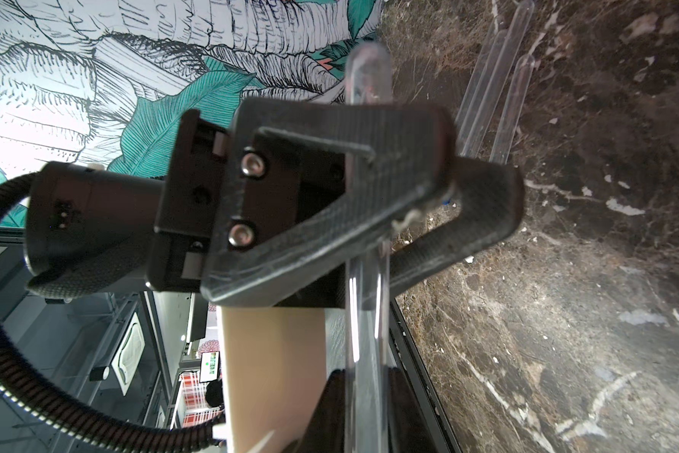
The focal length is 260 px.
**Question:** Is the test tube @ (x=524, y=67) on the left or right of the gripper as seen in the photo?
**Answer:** right

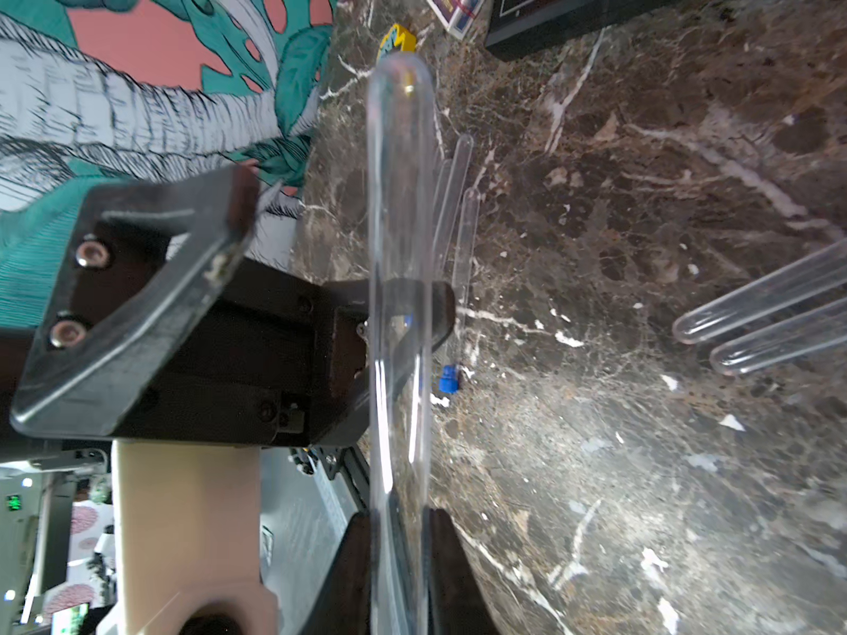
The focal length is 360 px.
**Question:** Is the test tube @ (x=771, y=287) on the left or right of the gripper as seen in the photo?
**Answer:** right

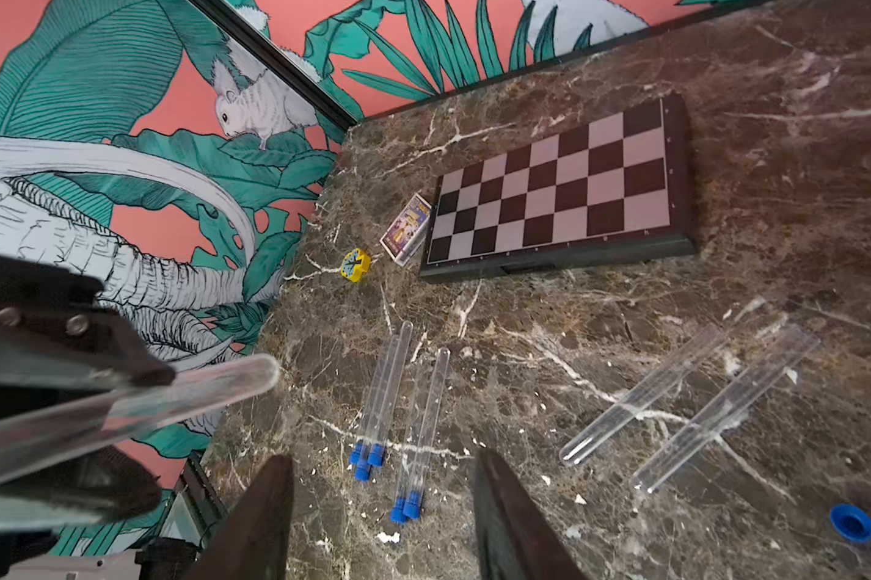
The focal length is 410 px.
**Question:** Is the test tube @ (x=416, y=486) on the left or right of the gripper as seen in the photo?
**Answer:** right

